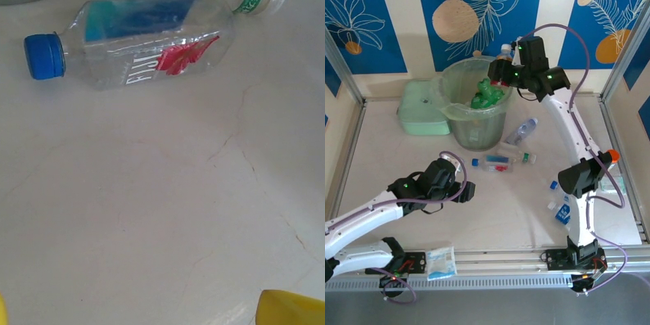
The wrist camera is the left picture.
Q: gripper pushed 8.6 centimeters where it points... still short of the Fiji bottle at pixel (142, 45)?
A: yep
